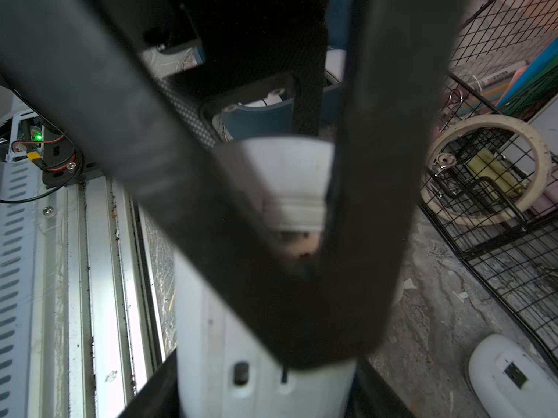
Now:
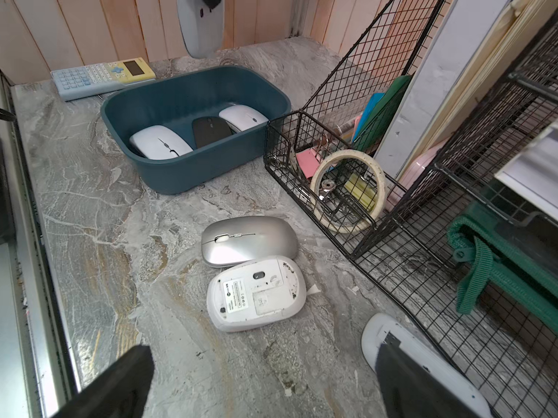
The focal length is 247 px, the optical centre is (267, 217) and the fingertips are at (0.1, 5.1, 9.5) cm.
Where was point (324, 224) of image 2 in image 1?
[433, 208]
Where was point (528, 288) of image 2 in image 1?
out of view
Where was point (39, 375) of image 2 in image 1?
[127, 304]
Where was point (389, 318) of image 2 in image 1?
[512, 344]
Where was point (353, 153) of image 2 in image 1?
[504, 120]
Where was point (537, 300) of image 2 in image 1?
out of view
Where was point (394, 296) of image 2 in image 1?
[521, 317]
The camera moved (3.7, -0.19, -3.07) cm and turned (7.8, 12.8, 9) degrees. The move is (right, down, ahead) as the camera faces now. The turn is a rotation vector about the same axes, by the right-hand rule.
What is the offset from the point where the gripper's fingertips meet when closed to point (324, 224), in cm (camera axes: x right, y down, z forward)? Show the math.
In image 1: (433, 208)
Lens distortion: small
Corrected for the turn = (433, 208) rotated by (-7.8, -12.8, -9) degrees = (362, 222)
Disparity in x = 362 - 324 = 38 px
Pixels from centre = 362 - 267 = 95 px
Depth = (focal length * move right - pixels from centre * move ahead) / disparity = (247 * 3.7 - 95 * (-3.07)) / 38 = (913.9 - (-291.65)) / 38 = 1205.55 / 38 = 31.7 cm
Right of the camera = (x - centre x) * depth / focal length = (324 - 267) * 31.7 / 247 = 7.3 cm
Down from the camera = (y - centre y) * depth / focal length = (224 - 217) * 31.7 / 247 = 0.9 cm
From the fingertips = (right, down, depth) - fingertips = (7.3, 0.9, 31.7) - (0.1, 5.1, 9.5) = (7.2, -4.2, 22.2) cm
Between the fingers? no
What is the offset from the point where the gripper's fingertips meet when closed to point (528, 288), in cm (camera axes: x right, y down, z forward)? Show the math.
In image 1: out of view, so can't triangulate
Estimated depth ~ 18.8 cm
Right of the camera ~ 19.9 cm
Down from the camera ~ 5.0 cm
From the fingertips = (right, down, depth) - fingertips = (19.9, 5.0, 18.8) - (0.1, 5.1, 9.5) = (19.8, -0.1, 9.3) cm
Between the fingers? no
